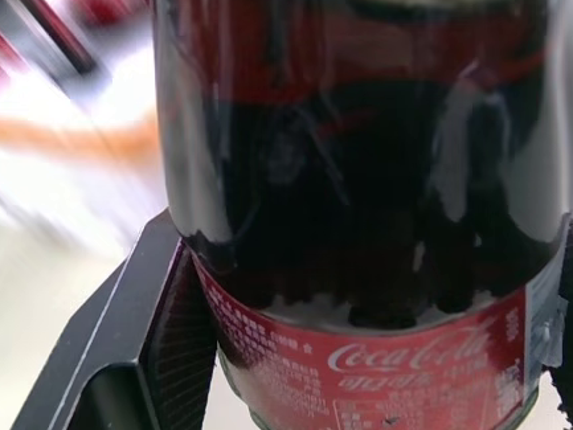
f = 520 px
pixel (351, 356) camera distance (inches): 2
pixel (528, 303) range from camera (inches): 2
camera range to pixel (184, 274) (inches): 3
